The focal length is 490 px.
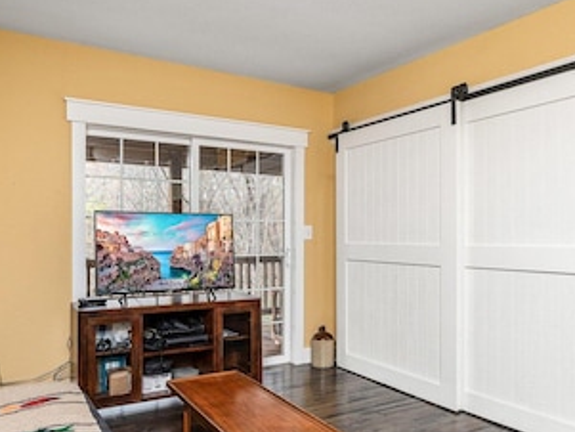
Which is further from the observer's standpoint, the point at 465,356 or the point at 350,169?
the point at 350,169

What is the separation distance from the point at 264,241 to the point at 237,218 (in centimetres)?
34

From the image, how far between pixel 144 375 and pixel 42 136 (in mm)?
1762

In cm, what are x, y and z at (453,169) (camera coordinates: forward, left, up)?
(329, -116, 32)

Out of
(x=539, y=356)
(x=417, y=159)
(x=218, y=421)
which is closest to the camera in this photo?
(x=218, y=421)

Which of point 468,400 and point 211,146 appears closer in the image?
point 468,400

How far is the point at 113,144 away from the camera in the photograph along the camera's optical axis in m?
3.89

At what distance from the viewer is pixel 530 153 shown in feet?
9.28

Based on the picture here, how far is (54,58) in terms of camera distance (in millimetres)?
3617

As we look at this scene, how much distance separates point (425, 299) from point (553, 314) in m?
1.01

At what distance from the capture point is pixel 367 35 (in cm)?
335

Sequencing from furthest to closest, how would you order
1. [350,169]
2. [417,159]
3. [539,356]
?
[350,169], [417,159], [539,356]

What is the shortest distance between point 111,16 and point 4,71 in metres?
0.88

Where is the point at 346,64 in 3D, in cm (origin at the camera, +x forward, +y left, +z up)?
(393, -50, 120)

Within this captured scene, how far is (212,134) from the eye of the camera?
161 inches

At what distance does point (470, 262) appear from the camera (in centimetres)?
322

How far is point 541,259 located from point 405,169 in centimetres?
129

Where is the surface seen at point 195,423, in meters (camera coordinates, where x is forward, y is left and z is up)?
(3.15, 0.55, -1.31)

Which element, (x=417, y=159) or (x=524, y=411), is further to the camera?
(x=417, y=159)

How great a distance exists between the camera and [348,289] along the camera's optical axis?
4412 mm

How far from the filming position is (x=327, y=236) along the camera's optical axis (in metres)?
4.69

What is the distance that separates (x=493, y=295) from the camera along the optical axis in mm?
3056

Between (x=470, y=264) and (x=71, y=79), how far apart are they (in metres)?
3.05
